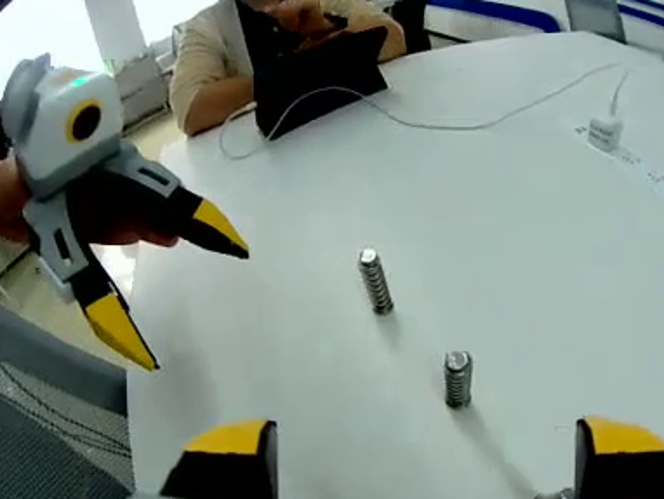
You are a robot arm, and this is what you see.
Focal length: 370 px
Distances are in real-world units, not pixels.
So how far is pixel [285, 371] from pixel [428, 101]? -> 17.6 in
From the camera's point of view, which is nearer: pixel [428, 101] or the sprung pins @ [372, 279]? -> the sprung pins @ [372, 279]
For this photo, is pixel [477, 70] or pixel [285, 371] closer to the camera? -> pixel [285, 371]
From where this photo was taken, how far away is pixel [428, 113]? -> 19.2 in
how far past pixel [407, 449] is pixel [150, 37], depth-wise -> 124.1 in
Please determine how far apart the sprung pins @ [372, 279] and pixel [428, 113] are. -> 13.5 in
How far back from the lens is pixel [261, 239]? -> 14.8 in
